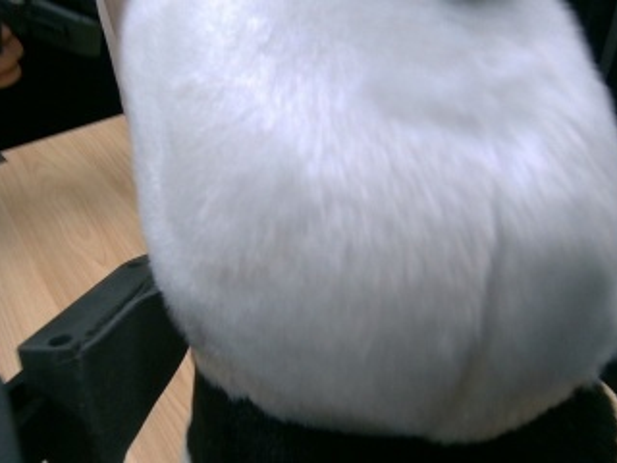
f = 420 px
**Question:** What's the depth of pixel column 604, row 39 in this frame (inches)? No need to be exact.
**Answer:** 70

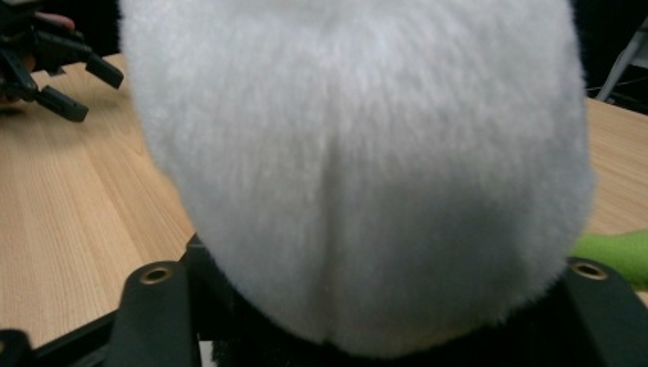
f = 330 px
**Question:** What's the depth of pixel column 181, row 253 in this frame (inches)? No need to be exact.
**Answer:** 10

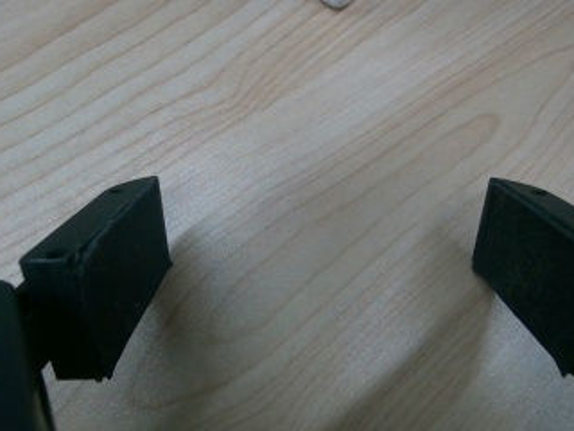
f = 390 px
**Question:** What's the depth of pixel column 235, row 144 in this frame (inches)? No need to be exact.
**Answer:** 5

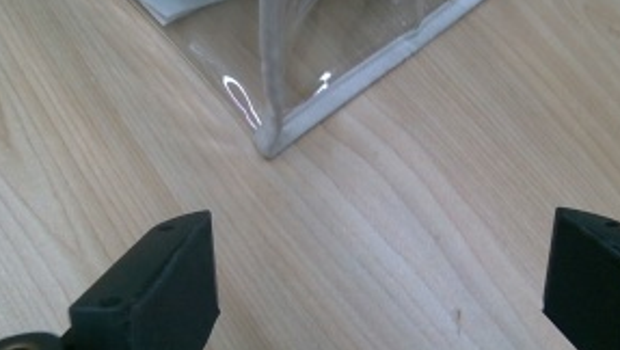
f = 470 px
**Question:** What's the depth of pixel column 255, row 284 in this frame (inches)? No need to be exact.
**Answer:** 7

